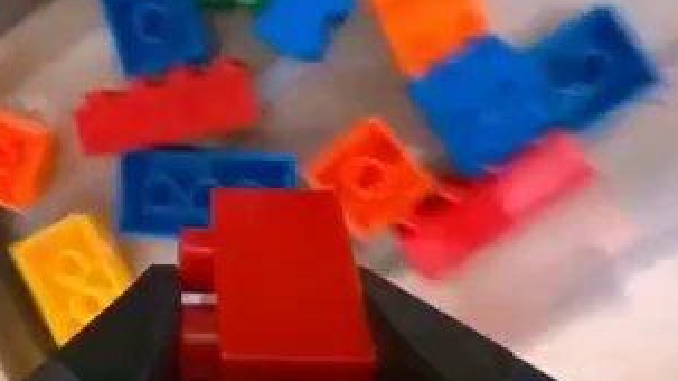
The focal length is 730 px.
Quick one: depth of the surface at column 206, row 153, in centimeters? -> 25.9 cm
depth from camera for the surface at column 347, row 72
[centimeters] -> 28.0 cm
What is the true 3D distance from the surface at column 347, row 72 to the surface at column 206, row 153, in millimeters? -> 63 mm
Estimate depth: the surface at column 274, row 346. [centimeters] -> 8.5 cm
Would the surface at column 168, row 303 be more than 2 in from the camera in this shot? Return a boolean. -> true
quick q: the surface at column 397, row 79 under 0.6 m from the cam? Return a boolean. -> true
